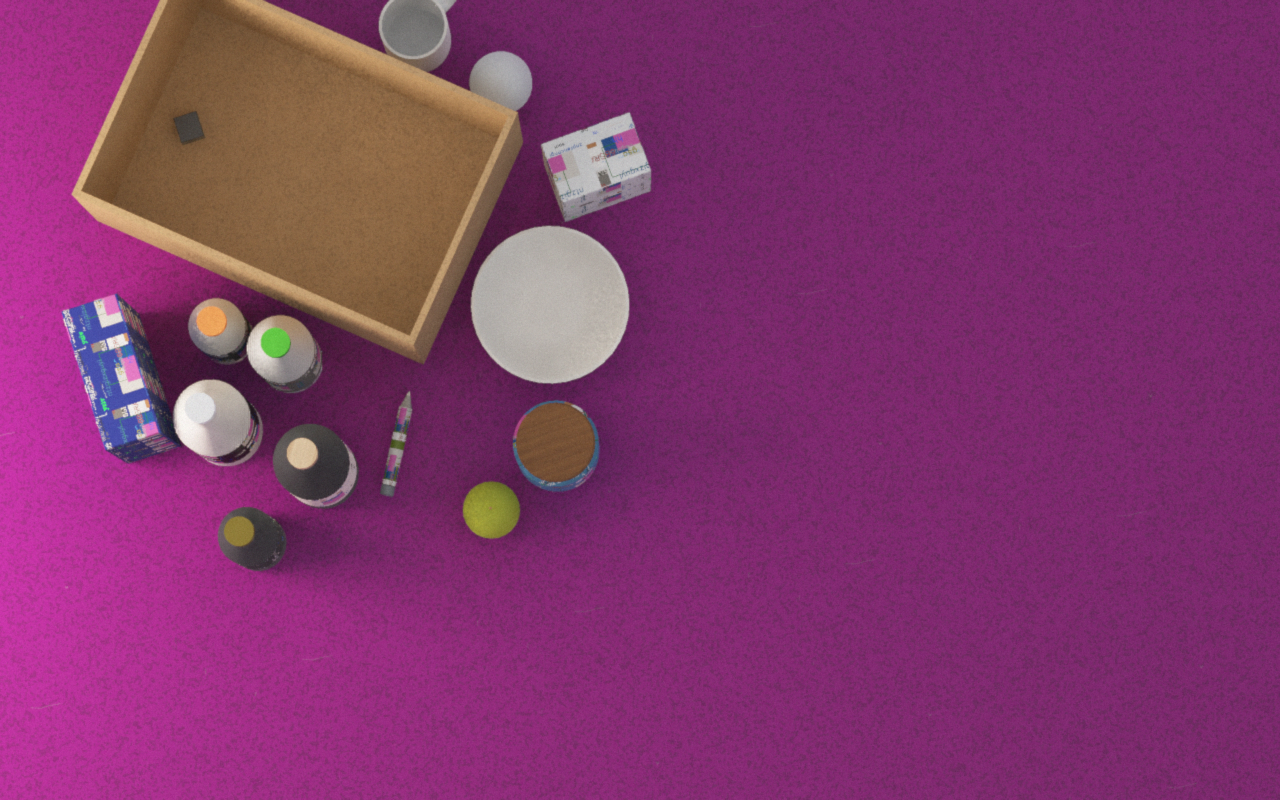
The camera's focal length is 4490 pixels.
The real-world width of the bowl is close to 17 centimeters.
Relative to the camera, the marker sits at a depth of 474 centimeters.
